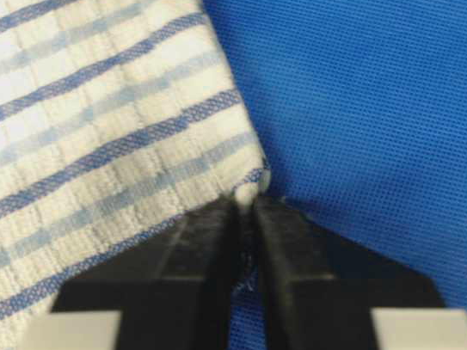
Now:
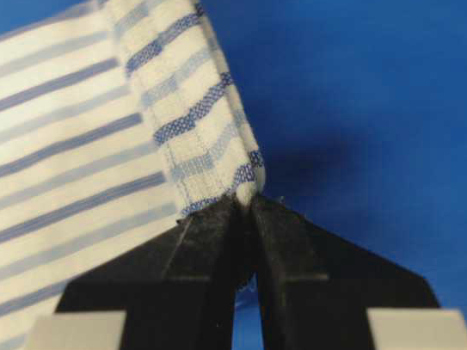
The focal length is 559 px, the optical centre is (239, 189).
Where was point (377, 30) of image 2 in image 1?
[307, 13]
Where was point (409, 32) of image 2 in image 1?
[350, 14]
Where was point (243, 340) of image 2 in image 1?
out of view
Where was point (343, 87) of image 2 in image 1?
[261, 94]
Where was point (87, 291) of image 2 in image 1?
on the gripper
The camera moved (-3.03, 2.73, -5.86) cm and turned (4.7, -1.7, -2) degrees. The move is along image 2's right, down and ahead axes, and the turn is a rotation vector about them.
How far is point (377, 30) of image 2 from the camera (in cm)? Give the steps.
Match in image 1: (307, 13)
Lens distortion: small
Corrected for the turn = (307, 13) rotated by (-4.7, 1.7, 2) degrees = (327, 64)
Disparity in x = 327 - 377 = -50 px
Pixels from centre = 327 - 239 = 88 px
Depth = (focal length × move right - pixels from centre × move ahead) / disparity = (559 × (-3.03) - 88 × (-5.86)) / (-50) = (-1693.77 - (-515.68)) / (-50) = -1178.09 / (-50) = 23.6 cm
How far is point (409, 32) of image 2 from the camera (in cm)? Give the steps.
Match in image 1: (350, 14)
Lens distortion: small
Corrected for the turn = (350, 14) rotated by (-4.7, 1.7, 2) degrees = (370, 66)
Disparity in x = 370 - 409 = -39 px
Pixels from centre = 370 - 239 = 131 px
Depth = (focal length × move right - pixels from centre × move ahead) / disparity = (559 × (-3.03) - 131 × (-5.86)) / (-39) = (-1693.77 - (-767.66)) / (-39) = -926.11 / (-39) = 23.7 cm
